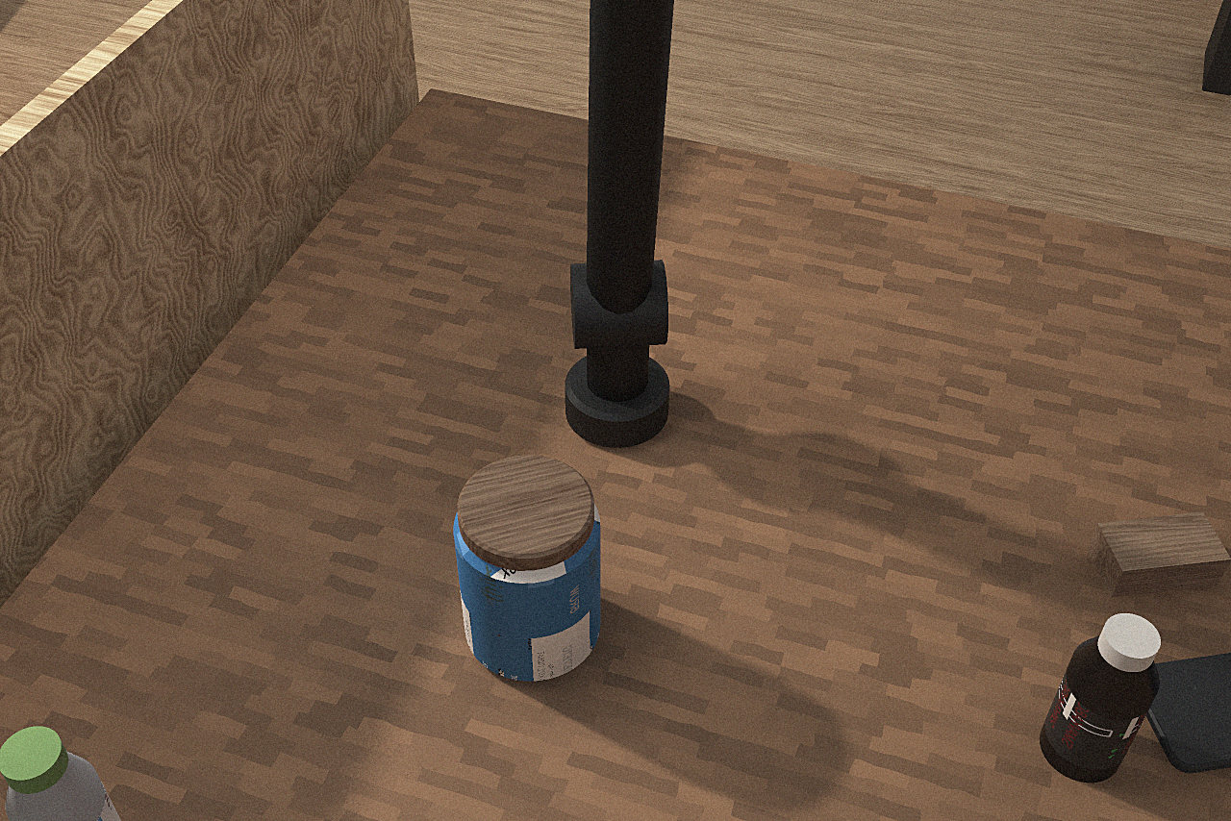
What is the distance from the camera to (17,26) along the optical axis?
2999mm

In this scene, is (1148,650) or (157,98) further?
(157,98)

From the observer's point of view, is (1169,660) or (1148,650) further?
(1169,660)

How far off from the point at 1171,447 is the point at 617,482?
1.340 ft

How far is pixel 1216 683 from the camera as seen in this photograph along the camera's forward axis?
2.774ft

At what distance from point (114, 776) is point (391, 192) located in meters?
0.590

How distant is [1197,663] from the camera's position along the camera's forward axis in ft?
2.807

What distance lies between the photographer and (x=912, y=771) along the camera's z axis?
809 mm

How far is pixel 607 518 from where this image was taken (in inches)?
37.29

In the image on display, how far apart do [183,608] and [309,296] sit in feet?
1.039

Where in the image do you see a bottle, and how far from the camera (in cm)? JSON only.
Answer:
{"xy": [1102, 700], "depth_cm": 75.1}

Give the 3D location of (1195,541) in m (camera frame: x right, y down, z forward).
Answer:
(0.384, 0.087, 0.901)

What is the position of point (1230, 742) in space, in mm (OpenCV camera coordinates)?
(368, 199, 816)

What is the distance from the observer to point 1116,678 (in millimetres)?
745

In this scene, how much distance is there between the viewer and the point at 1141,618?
75.0cm

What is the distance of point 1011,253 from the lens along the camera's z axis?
116.1 cm

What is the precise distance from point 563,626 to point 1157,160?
7.356ft
